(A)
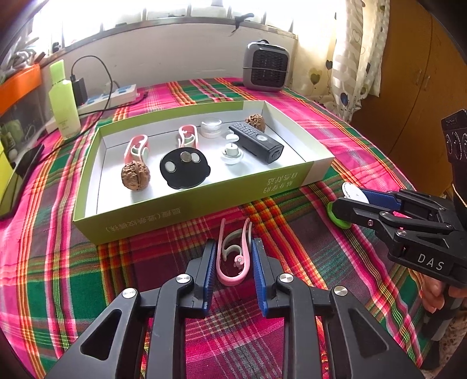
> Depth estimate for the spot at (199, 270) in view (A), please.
About 3.3 in
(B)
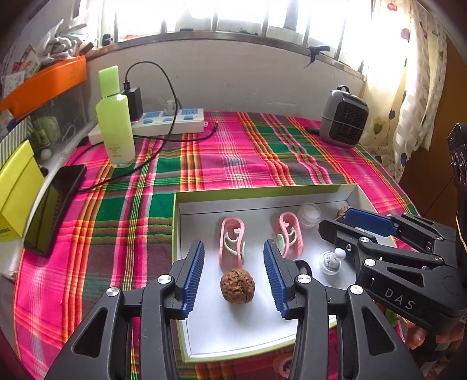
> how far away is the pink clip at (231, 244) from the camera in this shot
About 6.3 in
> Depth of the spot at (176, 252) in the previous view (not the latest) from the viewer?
About 4.8 in
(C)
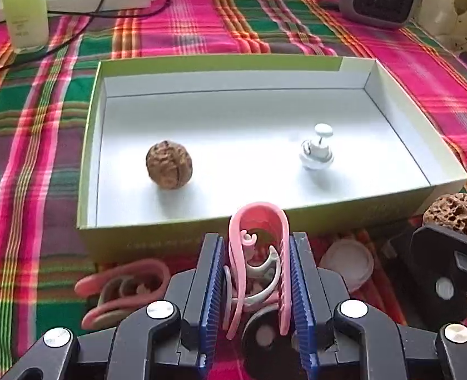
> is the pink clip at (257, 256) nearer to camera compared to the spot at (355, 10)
Yep
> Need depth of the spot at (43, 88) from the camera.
About 10.1 in
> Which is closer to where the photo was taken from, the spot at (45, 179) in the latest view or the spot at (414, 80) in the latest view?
The spot at (45, 179) in the latest view
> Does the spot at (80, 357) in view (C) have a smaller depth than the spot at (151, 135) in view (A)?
Yep
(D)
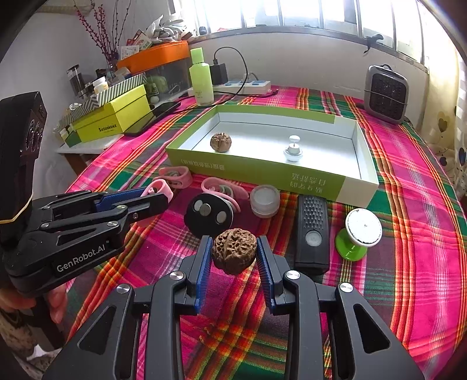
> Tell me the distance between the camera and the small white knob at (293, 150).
About 7.8 in
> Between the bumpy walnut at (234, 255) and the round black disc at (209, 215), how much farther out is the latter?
About 2.1 in
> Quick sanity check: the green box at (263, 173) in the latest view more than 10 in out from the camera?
Nope
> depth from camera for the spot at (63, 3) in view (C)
About 13.5 in
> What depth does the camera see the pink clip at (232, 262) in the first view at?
About 4.8 in
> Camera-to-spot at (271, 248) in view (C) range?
About 5.0 in
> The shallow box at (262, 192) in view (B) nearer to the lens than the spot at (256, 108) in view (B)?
Yep
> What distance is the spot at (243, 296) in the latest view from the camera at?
About 4.7 in
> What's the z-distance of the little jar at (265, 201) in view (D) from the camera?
About 6.1 in
